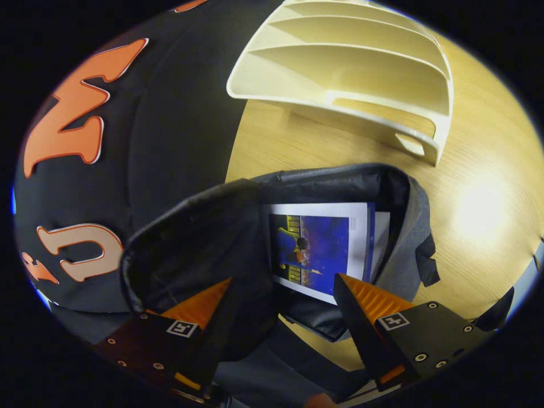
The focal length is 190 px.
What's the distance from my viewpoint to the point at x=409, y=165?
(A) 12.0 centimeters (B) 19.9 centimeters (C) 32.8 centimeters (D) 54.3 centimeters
(B)
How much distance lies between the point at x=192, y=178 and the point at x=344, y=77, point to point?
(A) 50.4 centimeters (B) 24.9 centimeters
(A)
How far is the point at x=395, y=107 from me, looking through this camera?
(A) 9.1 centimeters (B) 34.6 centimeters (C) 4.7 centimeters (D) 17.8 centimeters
(D)
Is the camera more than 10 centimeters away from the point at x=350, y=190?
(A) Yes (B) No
(A)
